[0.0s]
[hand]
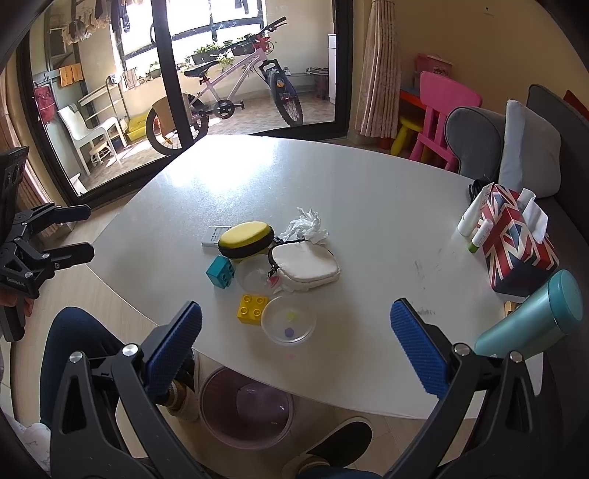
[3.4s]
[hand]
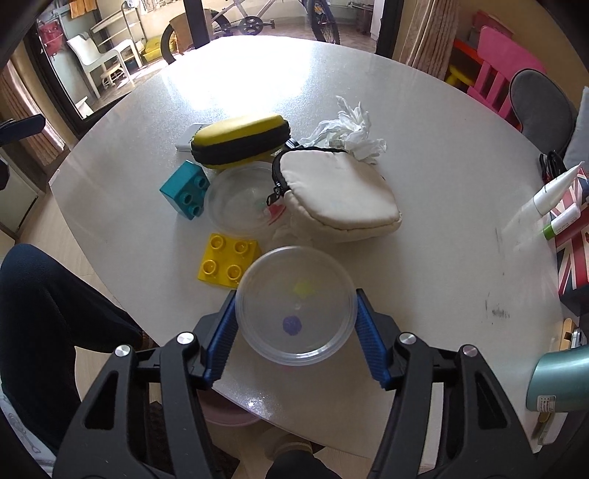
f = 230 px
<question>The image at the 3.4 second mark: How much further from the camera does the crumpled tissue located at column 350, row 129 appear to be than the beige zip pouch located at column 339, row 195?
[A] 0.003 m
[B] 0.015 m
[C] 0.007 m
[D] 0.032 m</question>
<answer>D</answer>
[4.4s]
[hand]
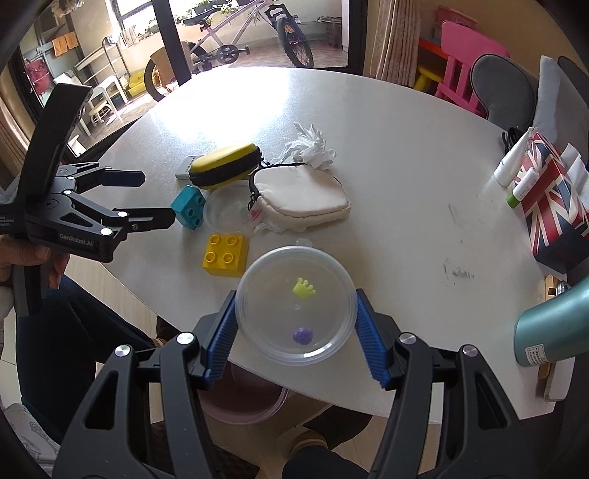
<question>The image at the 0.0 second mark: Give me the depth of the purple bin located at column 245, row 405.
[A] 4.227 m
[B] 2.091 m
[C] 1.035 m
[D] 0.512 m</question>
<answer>D</answer>
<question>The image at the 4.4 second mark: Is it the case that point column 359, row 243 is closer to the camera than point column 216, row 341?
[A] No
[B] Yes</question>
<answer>A</answer>
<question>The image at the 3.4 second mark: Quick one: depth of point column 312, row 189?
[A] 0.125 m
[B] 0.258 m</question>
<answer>A</answer>
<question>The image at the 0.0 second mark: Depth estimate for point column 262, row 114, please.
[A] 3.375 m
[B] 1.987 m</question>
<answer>B</answer>
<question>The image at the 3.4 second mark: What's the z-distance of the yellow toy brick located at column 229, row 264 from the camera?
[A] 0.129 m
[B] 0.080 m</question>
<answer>A</answer>
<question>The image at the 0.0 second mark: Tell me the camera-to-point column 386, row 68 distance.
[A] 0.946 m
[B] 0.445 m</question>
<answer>A</answer>
